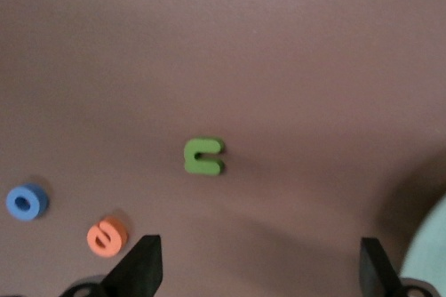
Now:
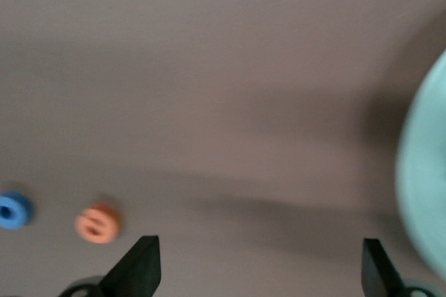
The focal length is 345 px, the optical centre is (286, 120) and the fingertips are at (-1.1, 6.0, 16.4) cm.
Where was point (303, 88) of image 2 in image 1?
[337, 163]
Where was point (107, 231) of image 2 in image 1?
[113, 246]
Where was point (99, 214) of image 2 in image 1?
[109, 228]
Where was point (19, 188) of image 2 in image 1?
[41, 183]
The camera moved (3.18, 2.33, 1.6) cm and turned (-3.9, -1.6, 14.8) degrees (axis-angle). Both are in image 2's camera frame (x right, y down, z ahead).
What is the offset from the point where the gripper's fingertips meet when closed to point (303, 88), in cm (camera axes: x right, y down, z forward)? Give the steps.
Same point in image 1: (337, 163)
Lens distortion: small
Without the rotation = (337, 163) rotated by (3.9, 1.6, -14.8) degrees = (353, 124)
Parallax in x = 353 − 303 = 50 px
Pixels from centre = 353 − 286 = 67 px
Depth = (focal length × move right − pixels from centre × move ahead) / parallax = (345 × 3.18 − 67 × 1.6) / 50 = (1097.1 − 107.2) / 50 = 989.9 / 50 = 19.8 cm
Right of the camera = (x − centre x) × depth / focal length = (303 − 286) × 19.8 / 345 = 1.0 cm
Down from the camera = (y − centre y) × depth / focal length = (88 − 120) × 19.8 / 345 = -1.8 cm
From the fingertips = (right, down, depth) − fingertips = (1.0, -1.8, 19.8) − (-1.1, 6.0, 16.4) = (2.1, -7.8, 3.4) cm
If I closed now, would that point be between the fingertips? no
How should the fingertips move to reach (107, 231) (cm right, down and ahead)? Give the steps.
Same point in image 1: (113, 246)
Lens distortion: small
Without the rotation = (113, 246) rotated by (3.9, 1.6, -14.8) degrees = (162, 256)
Parallax in x = 162 − 107 = 55 px
Pixels from centre = 162 − 286 = -124 px
Depth = (focal length × move right − pixels from centre × move ahead) / parallax = (345 × 3.18 − (-124) × 1.6) / 55 = (1097.1 − (-198.4)) / 55 = 1295.5 / 55 = 23.6 cm
Right of the camera ≈ -12.4 cm
Down from the camera ≈ 7.7 cm
From the fingertips = (right, down, depth) − fingertips = (-12.4, 7.7, 23.6) − (-1.1, 6.0, 16.4) = (-11.3, 1.7, 7.2) cm
If I closed now, would that point be between the fingertips? no
